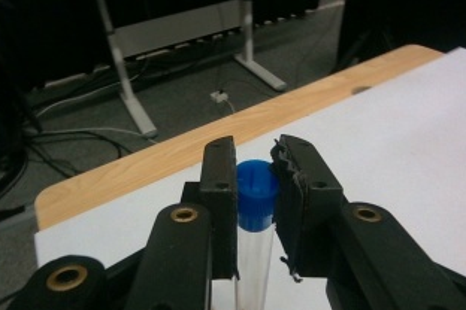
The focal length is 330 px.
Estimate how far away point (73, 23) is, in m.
1.82
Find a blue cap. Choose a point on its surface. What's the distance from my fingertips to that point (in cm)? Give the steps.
Where the fingertips would meet: pixel (253, 175), depth ≈ 11.4 cm
Blue cap: pixel (257, 182), depth ≈ 9.3 cm
Ahead = object depth − fingertip depth = 9.3 − 11.4 = -2.1 cm
Right of the fingertips ≈ 0.0 cm
Down from the fingertips ≈ 0.1 cm
Distance = √(ahead² + right² + down²) = √((-2.1)² + 0.0² + 0.1²) = 2.1 cm
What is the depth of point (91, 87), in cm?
189.8
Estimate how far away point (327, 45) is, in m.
2.13
